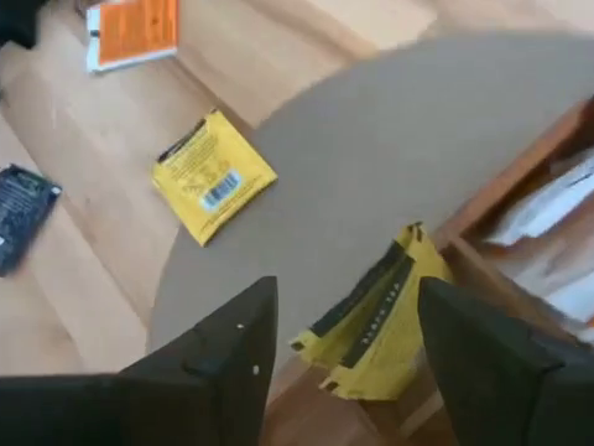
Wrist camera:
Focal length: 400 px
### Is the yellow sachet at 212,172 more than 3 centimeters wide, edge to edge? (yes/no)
Yes

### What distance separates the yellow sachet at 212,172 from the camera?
25.9 centimeters

